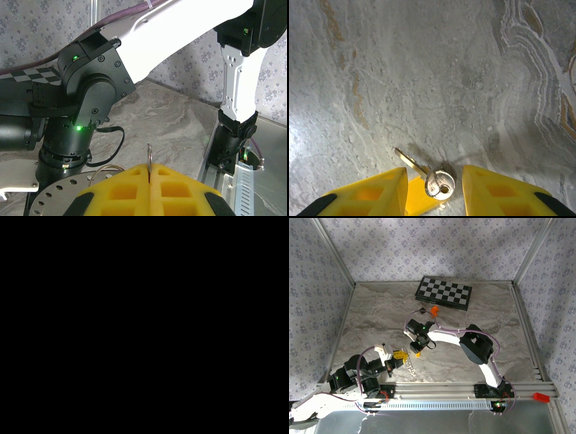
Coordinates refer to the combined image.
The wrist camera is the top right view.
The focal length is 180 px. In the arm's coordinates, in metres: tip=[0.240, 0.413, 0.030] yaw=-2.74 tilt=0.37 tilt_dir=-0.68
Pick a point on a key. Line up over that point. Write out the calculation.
Key: pixel (439, 184)
Going straight down, the gripper lands at: (437, 167)
Offset right in the picture ~ 0.001 m
Offset up in the picture ~ -0.010 m
Picture right, in the arm's axes = (cos(yaw), sin(yaw)) = (cos(-2.74), sin(-2.74)) = (-0.920, -0.391)
Picture up, in the arm's axes = (-sin(yaw), cos(yaw)) = (0.391, -0.920)
Move = offset right * picture right + offset up * picture up = 0.001 * (-0.920, -0.391) + (-0.010) * (0.391, -0.920) = (-0.005, 0.009) m
Target = tip + move = (0.240, 0.413) + (-0.005, 0.009) = (0.235, 0.422) m
Length of the move = sqrt((-0.005)**2 + 0.009**2) = 0.010 m
Lined up already (within 0.02 m)? 0.010 < 0.02, so yes
